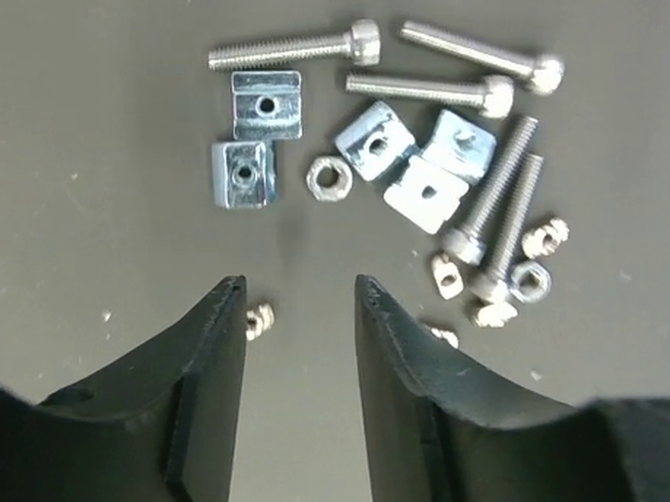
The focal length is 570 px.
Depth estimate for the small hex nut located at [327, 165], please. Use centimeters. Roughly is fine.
~17 cm
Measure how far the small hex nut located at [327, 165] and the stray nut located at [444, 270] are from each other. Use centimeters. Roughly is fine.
~5 cm
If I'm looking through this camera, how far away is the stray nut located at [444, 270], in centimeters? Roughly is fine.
~18 cm
